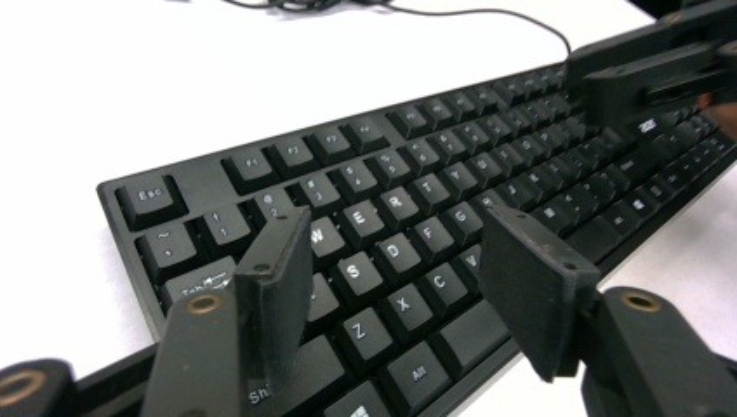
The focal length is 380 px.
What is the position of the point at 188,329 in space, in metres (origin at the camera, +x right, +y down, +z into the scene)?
(-0.029, 0.019, 0.060)

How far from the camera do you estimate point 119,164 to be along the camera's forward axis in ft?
0.524

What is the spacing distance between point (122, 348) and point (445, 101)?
0.186 metres

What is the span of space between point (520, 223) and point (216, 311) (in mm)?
68

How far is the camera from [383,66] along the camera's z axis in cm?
25.3

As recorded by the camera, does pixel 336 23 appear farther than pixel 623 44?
Yes

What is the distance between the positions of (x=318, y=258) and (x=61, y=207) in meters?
0.101

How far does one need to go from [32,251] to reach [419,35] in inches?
10.56

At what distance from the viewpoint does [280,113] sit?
0.666 feet

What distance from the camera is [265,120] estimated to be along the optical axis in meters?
0.196

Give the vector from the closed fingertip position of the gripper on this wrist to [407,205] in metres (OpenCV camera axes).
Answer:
(0.007, -0.009, 0.047)

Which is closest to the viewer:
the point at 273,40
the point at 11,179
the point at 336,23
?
the point at 11,179

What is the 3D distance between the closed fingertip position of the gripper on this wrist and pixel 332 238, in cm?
3.6

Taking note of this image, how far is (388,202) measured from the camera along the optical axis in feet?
0.518

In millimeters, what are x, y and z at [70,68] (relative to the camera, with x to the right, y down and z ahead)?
(-146, -69, 183)

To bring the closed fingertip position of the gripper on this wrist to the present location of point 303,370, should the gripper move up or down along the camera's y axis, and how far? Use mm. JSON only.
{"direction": "down", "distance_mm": 42}

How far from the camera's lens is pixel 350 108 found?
22.0 cm

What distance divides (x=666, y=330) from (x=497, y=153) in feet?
0.485

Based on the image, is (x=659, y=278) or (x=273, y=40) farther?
(x=273, y=40)

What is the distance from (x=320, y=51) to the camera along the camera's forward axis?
9.65 inches

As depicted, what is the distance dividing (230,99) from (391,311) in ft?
0.461

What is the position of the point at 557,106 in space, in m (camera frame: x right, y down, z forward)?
(0.119, -0.065, 0.237)

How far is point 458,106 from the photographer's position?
8.20 inches

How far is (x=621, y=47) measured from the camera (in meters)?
0.160

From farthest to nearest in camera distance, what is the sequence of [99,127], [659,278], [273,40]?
[273,40]
[659,278]
[99,127]

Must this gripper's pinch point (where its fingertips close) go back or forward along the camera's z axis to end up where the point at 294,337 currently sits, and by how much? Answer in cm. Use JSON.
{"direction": "back", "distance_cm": 3.0}

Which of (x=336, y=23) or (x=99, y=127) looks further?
(x=336, y=23)
